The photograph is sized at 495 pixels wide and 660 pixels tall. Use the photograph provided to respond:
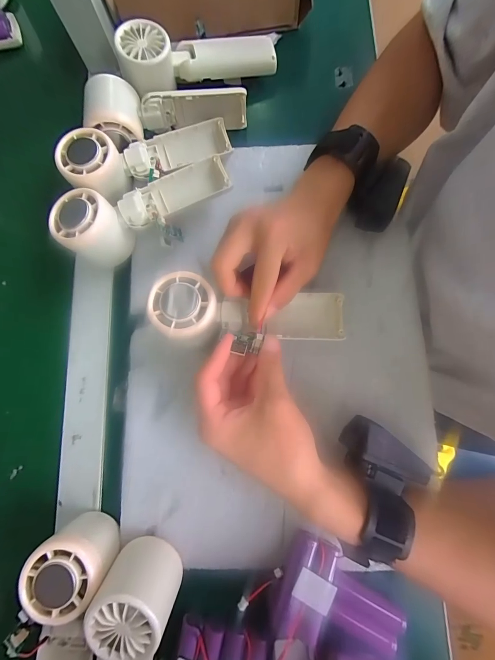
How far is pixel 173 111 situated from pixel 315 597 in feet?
1.498

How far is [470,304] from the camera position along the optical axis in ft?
0.788

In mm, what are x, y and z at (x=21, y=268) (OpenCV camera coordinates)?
(-551, -149, 739)

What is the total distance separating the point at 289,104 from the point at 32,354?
2.684 ft

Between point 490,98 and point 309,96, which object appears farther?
point 309,96

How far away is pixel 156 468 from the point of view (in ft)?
0.881

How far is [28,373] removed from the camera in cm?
78.1

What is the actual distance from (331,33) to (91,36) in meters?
0.272

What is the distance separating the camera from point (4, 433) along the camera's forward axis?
2.310 ft

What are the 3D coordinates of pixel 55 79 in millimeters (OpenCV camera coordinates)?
(-277, -360, 435)

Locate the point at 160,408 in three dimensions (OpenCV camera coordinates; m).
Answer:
(-0.080, 0.073, 0.280)

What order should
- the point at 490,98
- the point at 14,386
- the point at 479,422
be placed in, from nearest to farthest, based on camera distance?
the point at 490,98, the point at 479,422, the point at 14,386

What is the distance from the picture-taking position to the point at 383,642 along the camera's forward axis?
0.242 m

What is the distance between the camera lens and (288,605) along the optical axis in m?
0.230

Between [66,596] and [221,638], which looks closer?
[66,596]

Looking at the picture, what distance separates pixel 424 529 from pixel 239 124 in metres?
0.416

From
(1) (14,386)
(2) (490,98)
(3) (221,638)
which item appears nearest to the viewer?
(2) (490,98)

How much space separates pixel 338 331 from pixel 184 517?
207 millimetres

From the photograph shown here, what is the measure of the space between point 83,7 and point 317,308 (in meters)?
0.377

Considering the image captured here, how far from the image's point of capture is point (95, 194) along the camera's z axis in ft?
0.890

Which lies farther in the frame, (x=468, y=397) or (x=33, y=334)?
(x=33, y=334)

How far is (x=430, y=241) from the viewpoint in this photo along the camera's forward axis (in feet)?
0.921

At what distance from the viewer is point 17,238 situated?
705 mm
